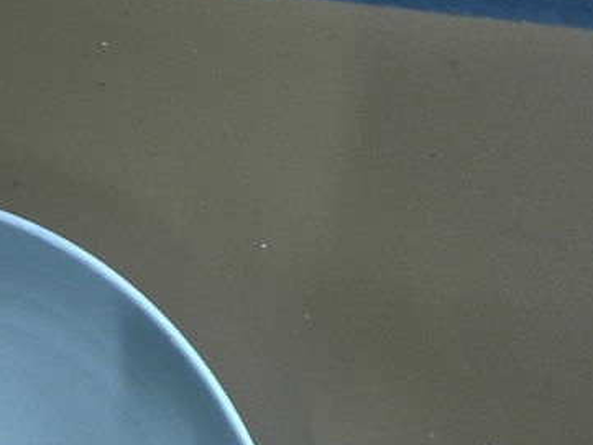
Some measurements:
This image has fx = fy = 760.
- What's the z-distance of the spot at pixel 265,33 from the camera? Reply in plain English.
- Its depth is about 211 mm.
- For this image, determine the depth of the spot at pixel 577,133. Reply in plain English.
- Depth: 197 mm.
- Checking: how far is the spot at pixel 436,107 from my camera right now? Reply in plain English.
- The spot at pixel 436,107 sits about 203 mm away.
